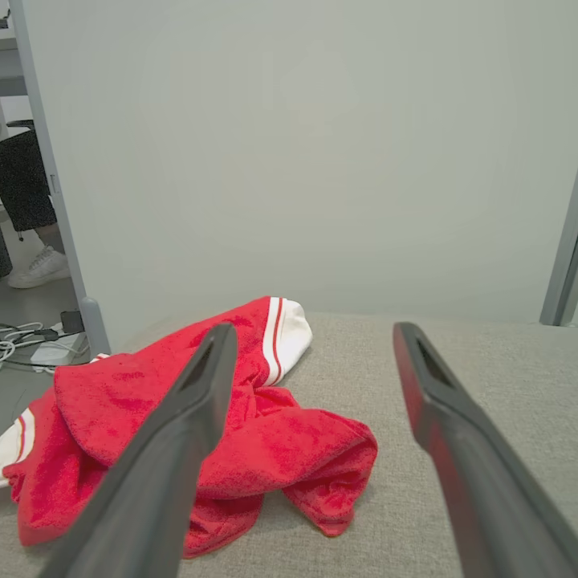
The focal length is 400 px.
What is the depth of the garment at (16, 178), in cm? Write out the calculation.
Actual span ≈ 30.5 cm
Opposite edges: (7, 138), (29, 228)
Span in pixels = √((29 - 7)² + (228 - 138)²) = 93 px
Distance from the camera = focal length × actual span / span in pixels = 400 × 30.5 / 93 = 131.2 cm
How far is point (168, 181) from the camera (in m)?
0.752
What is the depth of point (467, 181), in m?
0.687
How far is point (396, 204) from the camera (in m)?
0.717
